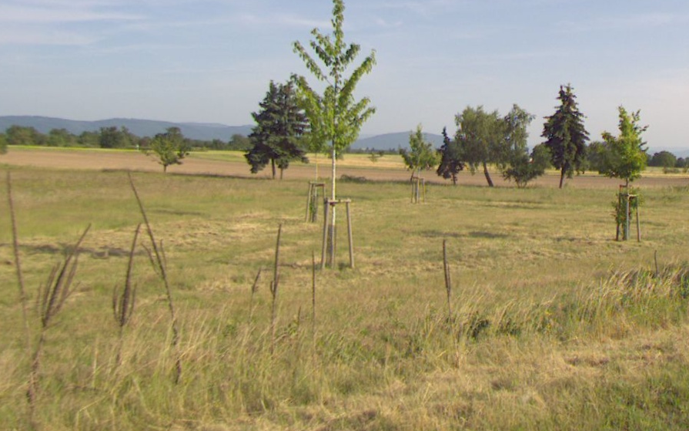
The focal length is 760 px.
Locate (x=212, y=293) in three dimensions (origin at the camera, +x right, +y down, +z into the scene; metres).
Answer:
(-2.18, 1.26, 13.59)

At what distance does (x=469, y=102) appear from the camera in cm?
7076

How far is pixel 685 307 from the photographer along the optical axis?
36.4 ft

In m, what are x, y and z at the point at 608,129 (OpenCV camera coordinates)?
(8.23, -2.55, 22.91)

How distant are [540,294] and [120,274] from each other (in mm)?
7833

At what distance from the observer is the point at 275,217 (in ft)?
93.3

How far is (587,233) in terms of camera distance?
79.9 ft

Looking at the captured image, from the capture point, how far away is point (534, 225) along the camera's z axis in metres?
26.8

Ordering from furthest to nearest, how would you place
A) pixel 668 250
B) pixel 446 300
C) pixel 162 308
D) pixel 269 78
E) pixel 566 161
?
pixel 269 78 > pixel 566 161 > pixel 668 250 > pixel 446 300 > pixel 162 308

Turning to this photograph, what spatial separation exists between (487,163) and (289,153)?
65.1 ft

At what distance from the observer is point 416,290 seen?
14.2 metres

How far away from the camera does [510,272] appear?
16.1m

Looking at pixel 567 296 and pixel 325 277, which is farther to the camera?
pixel 325 277

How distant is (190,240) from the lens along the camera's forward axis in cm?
2158

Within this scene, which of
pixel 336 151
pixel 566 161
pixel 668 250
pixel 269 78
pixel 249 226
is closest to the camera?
pixel 336 151

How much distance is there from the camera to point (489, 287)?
14593mm

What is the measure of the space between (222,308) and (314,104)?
5.44 m

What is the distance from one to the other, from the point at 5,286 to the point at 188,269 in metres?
3.06

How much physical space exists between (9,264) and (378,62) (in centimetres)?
873

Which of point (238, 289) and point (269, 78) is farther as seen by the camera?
point (269, 78)

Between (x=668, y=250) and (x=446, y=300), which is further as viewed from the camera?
(x=668, y=250)

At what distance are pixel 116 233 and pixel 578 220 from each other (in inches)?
674

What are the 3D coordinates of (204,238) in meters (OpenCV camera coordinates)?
(-3.83, 0.59, 22.28)
